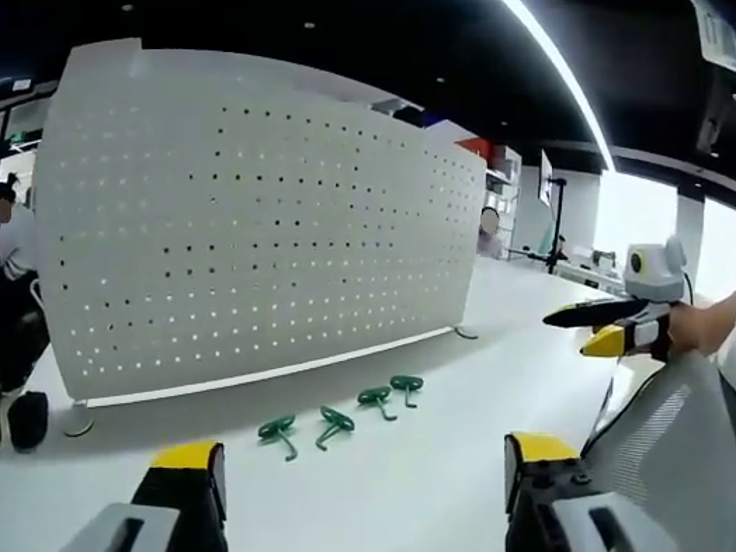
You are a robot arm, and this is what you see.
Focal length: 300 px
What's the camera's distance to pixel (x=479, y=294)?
96.4cm
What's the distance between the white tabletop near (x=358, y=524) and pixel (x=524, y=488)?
18.0cm
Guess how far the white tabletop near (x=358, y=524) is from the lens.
17.3cm
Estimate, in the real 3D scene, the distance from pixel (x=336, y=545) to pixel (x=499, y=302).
86.8cm
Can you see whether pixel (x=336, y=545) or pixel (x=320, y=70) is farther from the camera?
pixel (x=320, y=70)
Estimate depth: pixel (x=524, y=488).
6.3cm
